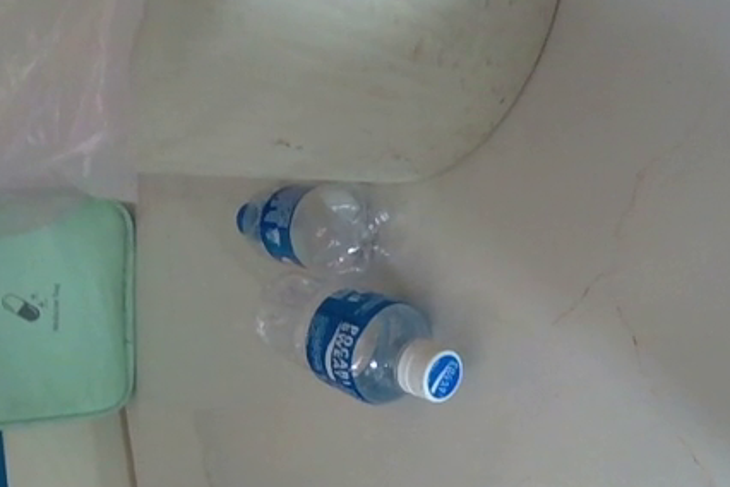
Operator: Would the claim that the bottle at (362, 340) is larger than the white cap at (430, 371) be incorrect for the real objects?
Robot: no
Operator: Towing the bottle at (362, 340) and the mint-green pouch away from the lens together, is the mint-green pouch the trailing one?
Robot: no
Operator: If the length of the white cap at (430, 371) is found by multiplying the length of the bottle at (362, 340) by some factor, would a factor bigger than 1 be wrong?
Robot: yes
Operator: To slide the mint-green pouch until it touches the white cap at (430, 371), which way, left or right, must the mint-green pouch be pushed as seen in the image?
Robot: right
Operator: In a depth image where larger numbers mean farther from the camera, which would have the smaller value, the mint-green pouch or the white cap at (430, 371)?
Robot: the white cap
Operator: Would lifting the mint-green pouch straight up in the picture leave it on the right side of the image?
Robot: no
